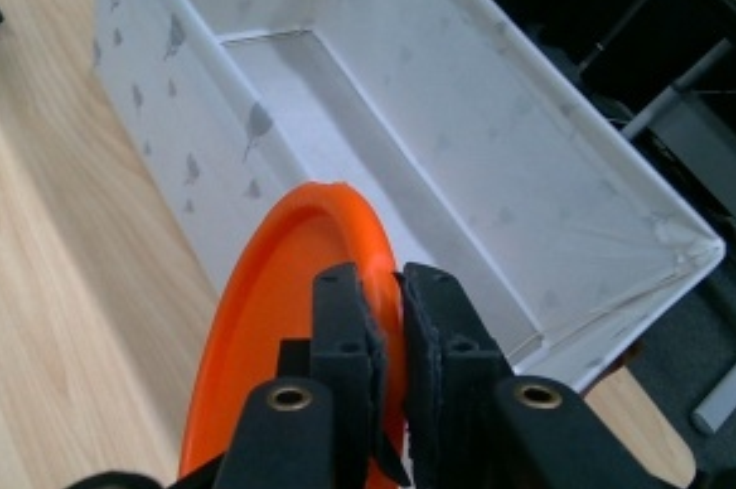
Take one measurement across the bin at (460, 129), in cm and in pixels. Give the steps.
Real size ~ 52.5 cm
Edge pixels: (97, 63), (714, 232)
Size in pixels = sqrt((714 - 97)**2 + (232 - 63)**2) = 640 px
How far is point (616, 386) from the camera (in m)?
0.55
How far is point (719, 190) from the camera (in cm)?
156.6
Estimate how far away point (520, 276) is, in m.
0.55
